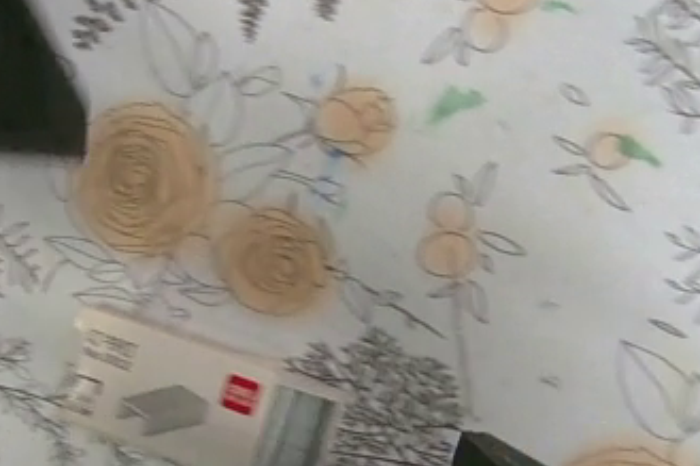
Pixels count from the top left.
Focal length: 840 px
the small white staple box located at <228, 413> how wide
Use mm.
About 35 mm across.
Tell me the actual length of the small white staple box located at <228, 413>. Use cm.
Best guess, 7.2 cm.
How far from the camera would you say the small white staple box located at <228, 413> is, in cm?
Somewhere near 22.2 cm.
